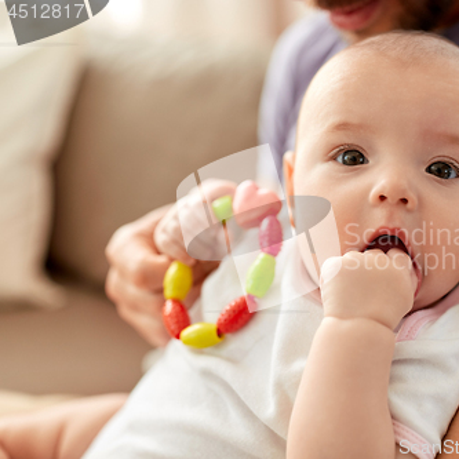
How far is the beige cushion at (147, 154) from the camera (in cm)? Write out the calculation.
Opposite edges: (101, 39), (101, 283)
Actual size ≈ 20.1 cm
Size in pixels = 283 − 39 = 244 px
Focal length ≈ 940 px
Depth = focal length × actual size ÷ size in pixels = 940 × 20.1 ÷ 244 = 77.4 cm
